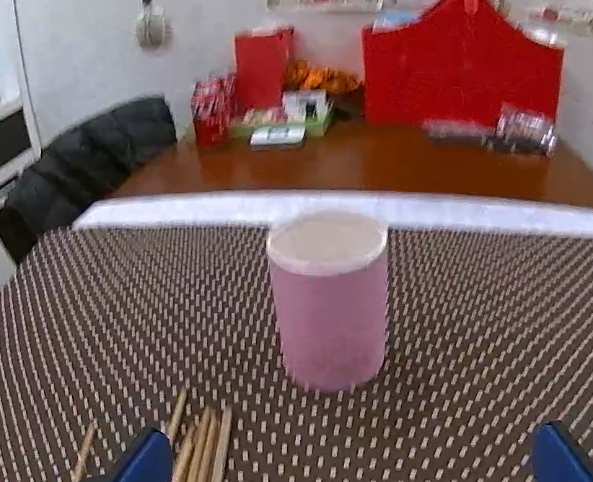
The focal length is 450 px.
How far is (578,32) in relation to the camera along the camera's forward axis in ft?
2.778

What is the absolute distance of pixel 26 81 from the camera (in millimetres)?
1210

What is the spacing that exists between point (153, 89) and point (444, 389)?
3.737 feet

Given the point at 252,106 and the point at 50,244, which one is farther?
the point at 252,106

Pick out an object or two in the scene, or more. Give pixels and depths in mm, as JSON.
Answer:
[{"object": "bare wooden table", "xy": [372, 168], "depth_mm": 689}, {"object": "red basket", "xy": [459, 60], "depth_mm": 788}, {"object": "red box", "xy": [264, 67], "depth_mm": 945}, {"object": "pink cup", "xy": [329, 305], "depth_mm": 279}]

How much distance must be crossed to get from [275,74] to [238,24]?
22.3 cm

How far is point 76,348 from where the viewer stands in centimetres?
38.0

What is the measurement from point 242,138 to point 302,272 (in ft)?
2.152

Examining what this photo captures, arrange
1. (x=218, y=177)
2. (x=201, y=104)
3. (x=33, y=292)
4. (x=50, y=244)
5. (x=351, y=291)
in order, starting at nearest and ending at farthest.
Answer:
(x=351, y=291) → (x=33, y=292) → (x=50, y=244) → (x=218, y=177) → (x=201, y=104)

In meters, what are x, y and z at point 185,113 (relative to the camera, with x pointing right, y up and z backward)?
(-0.312, 0.358, -1.186)

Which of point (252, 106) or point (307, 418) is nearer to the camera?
point (307, 418)

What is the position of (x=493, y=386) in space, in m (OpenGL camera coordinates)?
(0.148, -0.108, -0.299)

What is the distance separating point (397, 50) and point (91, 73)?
2.912 feet

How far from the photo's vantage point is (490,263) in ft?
1.433

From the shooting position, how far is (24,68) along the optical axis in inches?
46.79

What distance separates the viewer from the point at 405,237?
49.4 centimetres

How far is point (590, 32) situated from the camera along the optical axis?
0.837 m

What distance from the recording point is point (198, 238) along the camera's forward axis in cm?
53.2
